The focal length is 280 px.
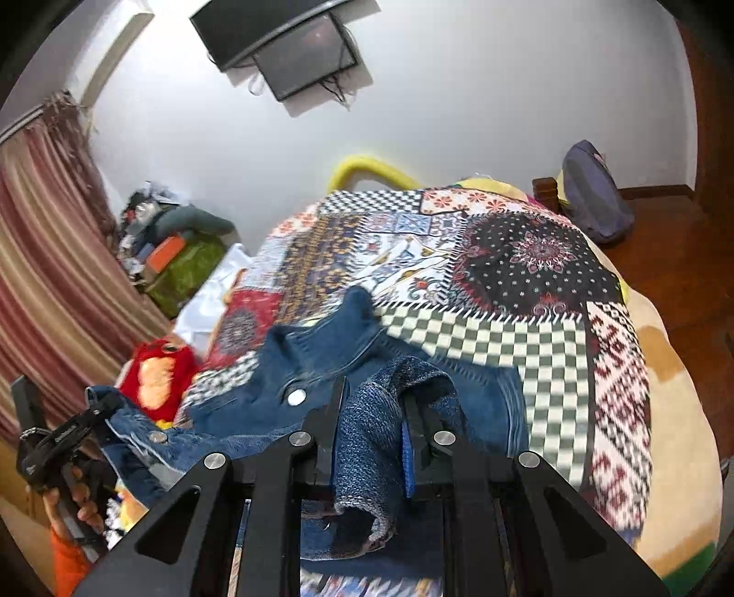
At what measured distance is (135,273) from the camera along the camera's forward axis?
1.248 m

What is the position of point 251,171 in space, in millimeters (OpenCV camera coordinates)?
(-640, -740, 1298)

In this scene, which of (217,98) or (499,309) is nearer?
(499,309)

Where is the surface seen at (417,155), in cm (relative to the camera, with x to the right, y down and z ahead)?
(22.4, -71.8, 117.1)

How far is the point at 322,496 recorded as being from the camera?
6.4cm

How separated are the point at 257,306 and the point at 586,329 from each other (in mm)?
589

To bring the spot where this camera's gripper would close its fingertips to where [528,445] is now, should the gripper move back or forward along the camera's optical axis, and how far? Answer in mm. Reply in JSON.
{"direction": "forward", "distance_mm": 77}

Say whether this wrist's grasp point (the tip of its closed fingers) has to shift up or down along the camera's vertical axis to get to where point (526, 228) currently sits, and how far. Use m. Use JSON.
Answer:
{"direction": "up", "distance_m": 0.170}

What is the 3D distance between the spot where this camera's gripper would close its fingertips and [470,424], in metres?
0.141

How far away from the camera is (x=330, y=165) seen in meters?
1.255

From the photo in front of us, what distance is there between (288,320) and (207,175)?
137.4 cm

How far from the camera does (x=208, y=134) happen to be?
3.672 feet

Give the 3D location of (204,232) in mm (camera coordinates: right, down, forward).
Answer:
(-991, -461, 1437)

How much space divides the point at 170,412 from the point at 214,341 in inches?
8.84

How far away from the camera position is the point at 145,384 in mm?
539

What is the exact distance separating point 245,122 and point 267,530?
155.0cm

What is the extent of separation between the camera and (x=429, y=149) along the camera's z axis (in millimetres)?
1137

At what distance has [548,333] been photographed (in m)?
0.270

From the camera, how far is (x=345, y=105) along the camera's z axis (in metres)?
1.018

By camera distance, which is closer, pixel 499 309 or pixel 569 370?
pixel 569 370

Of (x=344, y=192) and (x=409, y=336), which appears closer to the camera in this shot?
(x=409, y=336)

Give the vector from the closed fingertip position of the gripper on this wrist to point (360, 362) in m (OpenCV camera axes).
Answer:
(-0.011, 0.020, 0.169)

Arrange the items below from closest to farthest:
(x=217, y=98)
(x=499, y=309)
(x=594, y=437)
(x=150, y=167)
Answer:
1. (x=594, y=437)
2. (x=499, y=309)
3. (x=217, y=98)
4. (x=150, y=167)

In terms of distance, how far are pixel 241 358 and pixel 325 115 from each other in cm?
114.4

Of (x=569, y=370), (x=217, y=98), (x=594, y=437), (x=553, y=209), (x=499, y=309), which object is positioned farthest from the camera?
(x=217, y=98)

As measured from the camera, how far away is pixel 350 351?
30.5 centimetres

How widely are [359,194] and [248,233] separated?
3.990 ft
